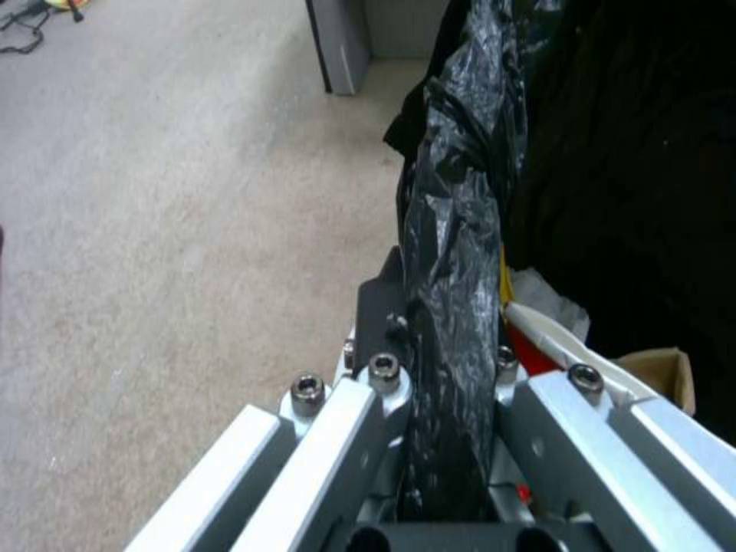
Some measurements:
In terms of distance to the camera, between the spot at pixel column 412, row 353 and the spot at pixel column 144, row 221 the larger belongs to the spot at pixel column 144, row 221.
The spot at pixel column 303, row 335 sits 523 mm from the camera.
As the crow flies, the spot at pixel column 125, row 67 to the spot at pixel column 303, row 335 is 971 mm.
